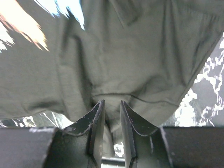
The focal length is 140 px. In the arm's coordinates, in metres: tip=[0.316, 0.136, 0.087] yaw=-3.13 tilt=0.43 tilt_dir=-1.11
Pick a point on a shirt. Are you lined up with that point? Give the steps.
Shirt: at (133, 52)
Going straight down, the gripper lands at: (121, 74)
Gap right in the image ≈ 0.015 m
Gap up in the image ≈ 0.036 m
Image right, in the arm's axes = (cos(yaw), sin(yaw)) = (cos(-3.13), sin(-3.13)) = (-1.000, -0.012)
Image up, in the arm's axes = (-sin(yaw), cos(yaw)) = (0.012, -1.000)
Move = gap right * image right + gap up * image up = 0.015 * (-1.000, -0.012) + 0.036 * (0.012, -1.000) = (-0.015, -0.036) m
Target = tip + move = (0.316, 0.136) + (-0.015, -0.036) = (0.301, 0.100) m
Distance to move = sqrt((-0.015)^2 + (-0.036)^2) = 0.039 m
Lined up (within 0.02 m)? 0.039 >= 0.02, so no
